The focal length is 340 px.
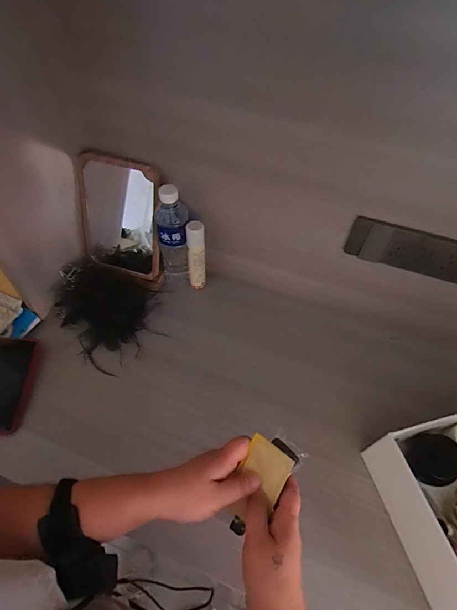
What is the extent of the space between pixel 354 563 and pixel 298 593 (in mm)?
235

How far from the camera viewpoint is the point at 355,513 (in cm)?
51.2

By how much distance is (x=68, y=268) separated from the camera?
2.258 ft

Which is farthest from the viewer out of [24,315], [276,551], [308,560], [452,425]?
[24,315]

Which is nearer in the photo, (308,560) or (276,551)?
(276,551)

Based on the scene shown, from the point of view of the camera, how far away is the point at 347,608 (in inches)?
18.16

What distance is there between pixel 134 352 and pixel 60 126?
1.314ft

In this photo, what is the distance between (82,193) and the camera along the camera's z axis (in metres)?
0.689

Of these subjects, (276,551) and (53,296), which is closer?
(276,551)

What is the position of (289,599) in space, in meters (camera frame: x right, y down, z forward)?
(0.054, 0.258, 0.303)

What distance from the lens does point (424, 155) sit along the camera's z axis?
0.584 meters

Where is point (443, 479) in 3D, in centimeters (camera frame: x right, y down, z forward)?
(30.3, 24.6, 48.7)

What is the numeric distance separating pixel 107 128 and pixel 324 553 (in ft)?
2.524

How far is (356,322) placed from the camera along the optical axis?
69.5 centimetres

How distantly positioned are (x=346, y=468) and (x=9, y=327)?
2.094 feet

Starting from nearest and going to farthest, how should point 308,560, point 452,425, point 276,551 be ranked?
point 276,551 → point 308,560 → point 452,425

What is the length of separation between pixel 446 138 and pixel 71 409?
0.768m

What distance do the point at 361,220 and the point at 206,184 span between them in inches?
10.81

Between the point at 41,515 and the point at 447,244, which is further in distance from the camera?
the point at 447,244

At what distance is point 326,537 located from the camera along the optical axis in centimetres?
50.1

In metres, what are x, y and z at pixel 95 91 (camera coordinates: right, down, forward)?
(-0.189, -0.303, 0.490)

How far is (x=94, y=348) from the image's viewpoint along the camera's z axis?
64.4 cm

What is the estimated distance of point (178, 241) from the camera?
24.97 inches
